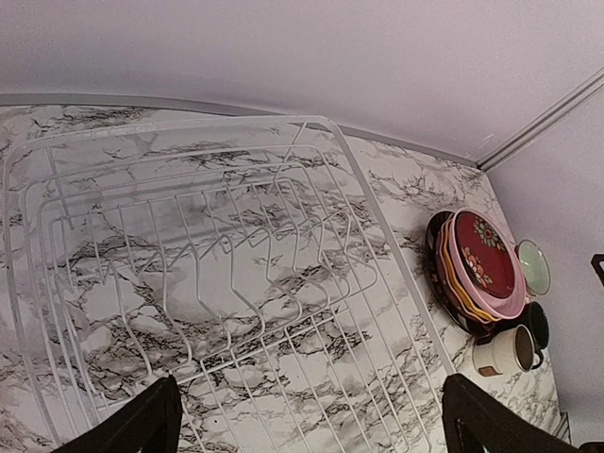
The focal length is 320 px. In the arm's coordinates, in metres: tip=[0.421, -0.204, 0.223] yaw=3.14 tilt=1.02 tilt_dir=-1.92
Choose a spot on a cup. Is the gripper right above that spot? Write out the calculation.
Cup: at (506, 353)
Spot straight below the gripper: (199, 393)
Offset right in the image ≈ 0.411 m
Offset up in the image ≈ 0.033 m
Image right, in the arm's axes = (cos(yaw), sin(yaw)) = (cos(3.14), sin(3.14)) = (-1.000, 0.002)
Image up, in the arm's axes = (-sin(yaw), cos(yaw)) = (-0.002, -1.000)
Move = offset right × image right + offset up × image up = 0.411 × (-1.000, 0.002) + 0.033 × (-0.002, -1.000) = (-0.411, -0.032) m
Goal = tip + move = (0.421, -0.204) + (-0.411, -0.032) = (0.010, -0.236) m
Distance to move = √((-0.411)² + (-0.032)²) = 0.412 m
Lined up (within 0.02 m)? 0.412 ≥ 0.02, so no
